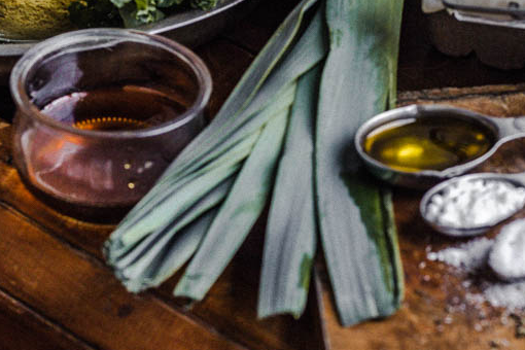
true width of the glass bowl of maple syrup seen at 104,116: 100 millimetres.
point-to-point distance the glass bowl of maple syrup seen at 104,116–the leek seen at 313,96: 102 millimetres.
